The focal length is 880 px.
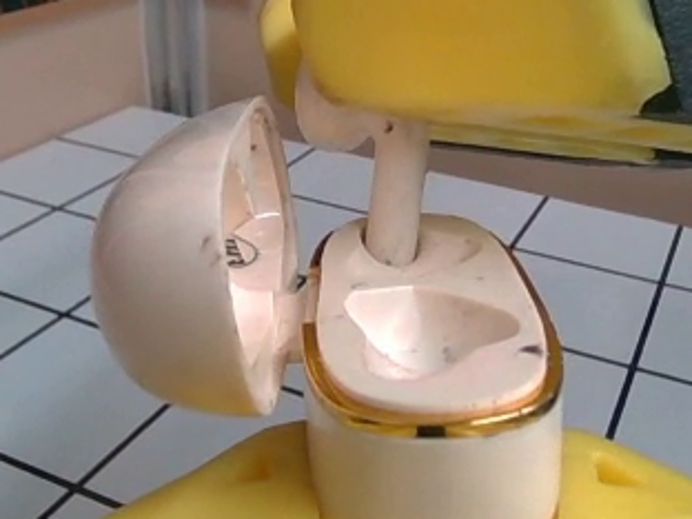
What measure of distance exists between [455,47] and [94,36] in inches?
28.60

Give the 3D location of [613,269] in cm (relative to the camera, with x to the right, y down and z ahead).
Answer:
(17.5, 0.6, 56.6)

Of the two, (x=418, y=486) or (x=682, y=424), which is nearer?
(x=418, y=486)

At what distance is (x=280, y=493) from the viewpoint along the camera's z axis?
7.7 centimetres

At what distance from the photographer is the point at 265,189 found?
0.103 m

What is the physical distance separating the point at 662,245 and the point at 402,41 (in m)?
0.545

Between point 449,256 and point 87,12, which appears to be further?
point 87,12

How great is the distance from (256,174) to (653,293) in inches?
19.01

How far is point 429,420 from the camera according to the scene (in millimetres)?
67

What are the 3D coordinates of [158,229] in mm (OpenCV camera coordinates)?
(-16, -3, 75)

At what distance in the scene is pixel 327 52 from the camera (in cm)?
9.6

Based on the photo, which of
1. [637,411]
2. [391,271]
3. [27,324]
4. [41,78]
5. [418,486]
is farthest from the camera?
[41,78]

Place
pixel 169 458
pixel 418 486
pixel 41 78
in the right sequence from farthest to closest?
pixel 41 78 → pixel 169 458 → pixel 418 486

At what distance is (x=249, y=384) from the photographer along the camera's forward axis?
0.258ft

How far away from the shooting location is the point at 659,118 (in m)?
0.087

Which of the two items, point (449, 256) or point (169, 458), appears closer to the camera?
point (449, 256)

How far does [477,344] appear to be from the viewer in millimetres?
82

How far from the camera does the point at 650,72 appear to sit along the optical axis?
3.32 inches

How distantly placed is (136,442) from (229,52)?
1.607 ft

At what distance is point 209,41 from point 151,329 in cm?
78.9

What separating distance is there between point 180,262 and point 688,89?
5.3cm

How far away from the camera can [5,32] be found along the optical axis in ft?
2.207

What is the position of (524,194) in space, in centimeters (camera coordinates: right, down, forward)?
(13.8, -5.1, 66.6)
